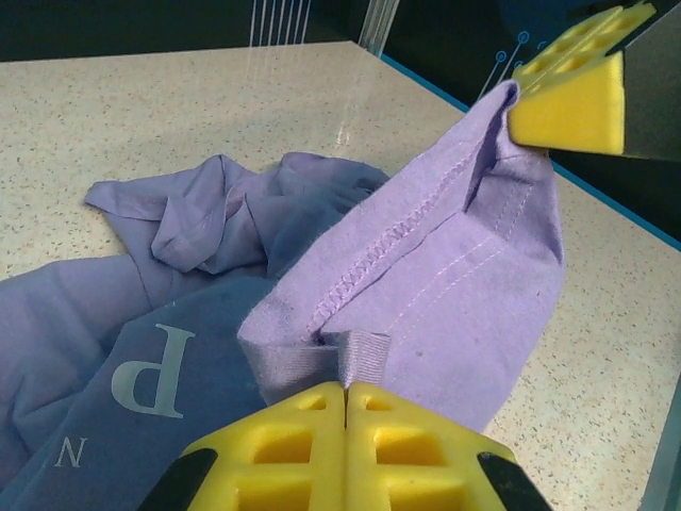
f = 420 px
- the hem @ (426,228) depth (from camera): 0.14 metres
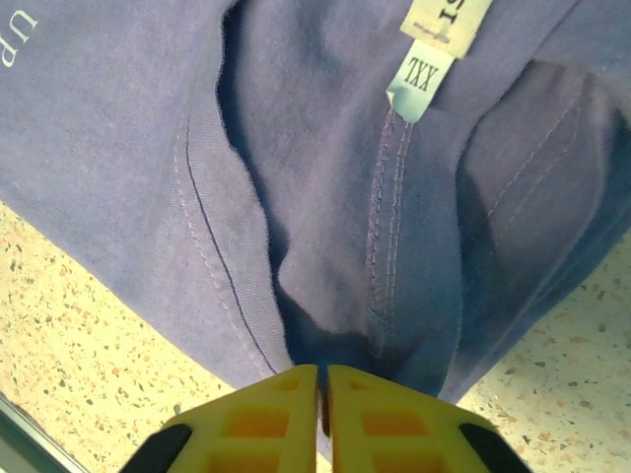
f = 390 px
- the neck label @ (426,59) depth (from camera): 0.09 metres
